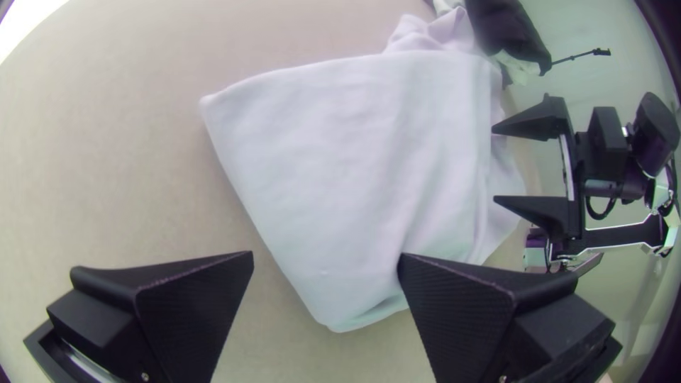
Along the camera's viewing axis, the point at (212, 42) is 12.9 cm out.
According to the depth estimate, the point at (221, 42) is 13.2 cm from the camera.
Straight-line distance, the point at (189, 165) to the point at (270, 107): 5.7 cm.
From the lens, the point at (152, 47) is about 10.8 cm away.
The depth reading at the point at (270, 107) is 10.8 cm.
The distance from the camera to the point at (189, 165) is 12.0 cm.
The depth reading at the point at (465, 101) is 14.0 cm.
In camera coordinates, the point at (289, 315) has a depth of 14.0 cm.
